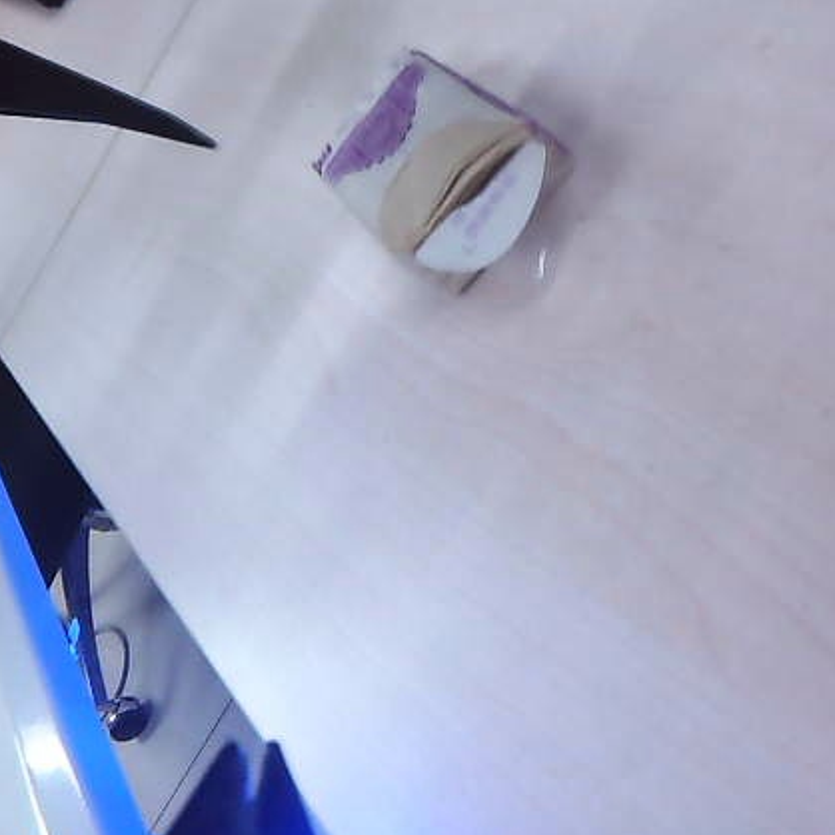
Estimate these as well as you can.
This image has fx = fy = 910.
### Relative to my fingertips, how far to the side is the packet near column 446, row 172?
Roughly 1.3 inches right for the packet near column 446, row 172.

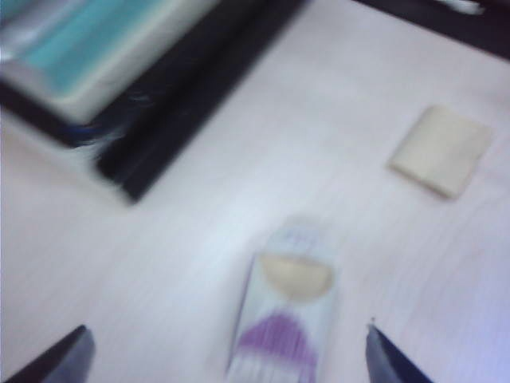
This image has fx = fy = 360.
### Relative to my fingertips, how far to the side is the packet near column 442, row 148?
Roughly 5.7 inches right for the packet near column 442, row 148.

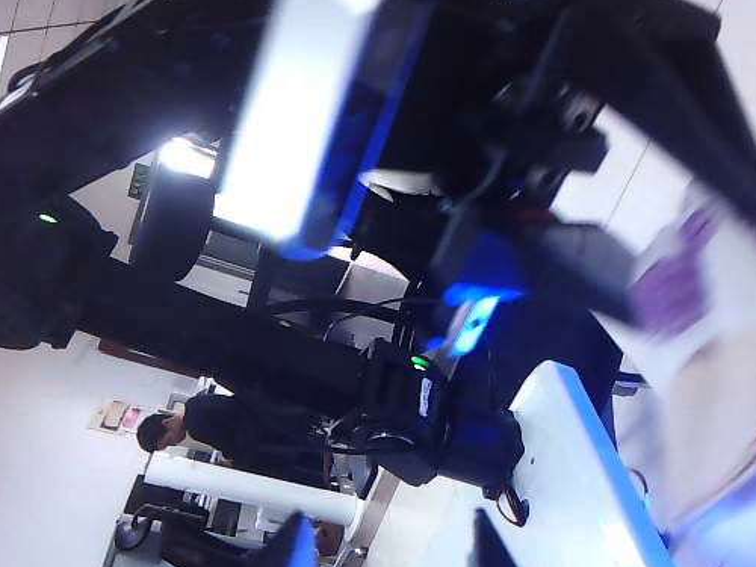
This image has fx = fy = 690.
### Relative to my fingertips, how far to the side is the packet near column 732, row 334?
Roughly 2.4 inches right for the packet near column 732, row 334.

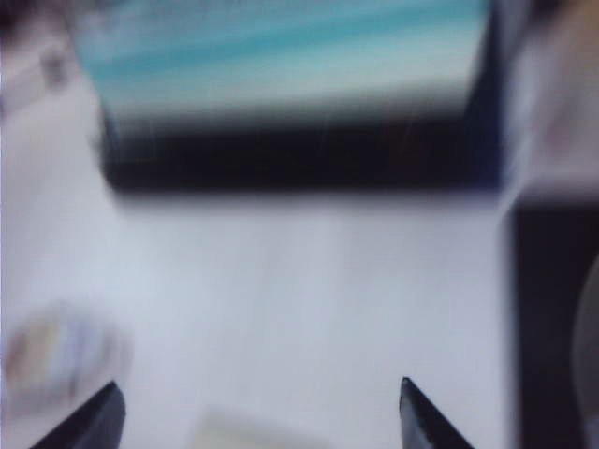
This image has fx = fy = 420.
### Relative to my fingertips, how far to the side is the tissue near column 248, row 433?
Roughly 0.9 inches left for the tissue near column 248, row 433.

